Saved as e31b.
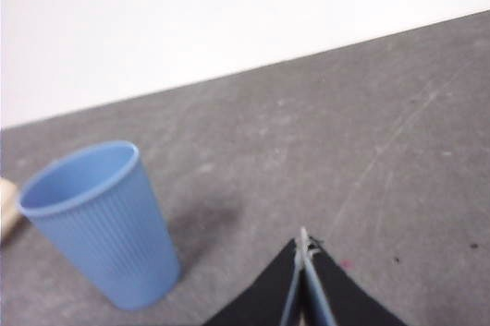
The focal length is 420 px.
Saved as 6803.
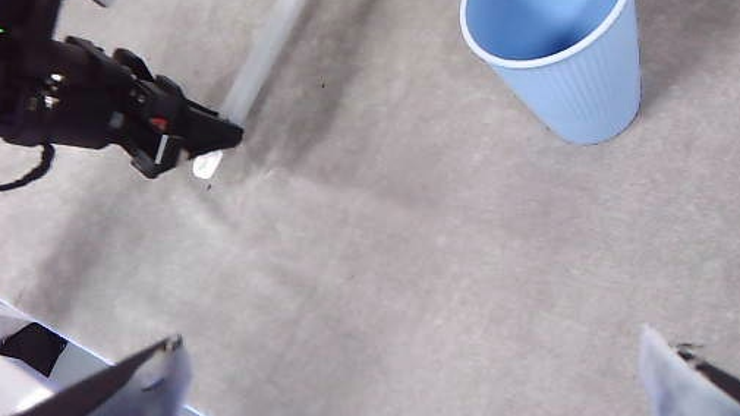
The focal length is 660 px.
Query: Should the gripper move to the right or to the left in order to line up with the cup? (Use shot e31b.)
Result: left
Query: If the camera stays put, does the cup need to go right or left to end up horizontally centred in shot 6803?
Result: left
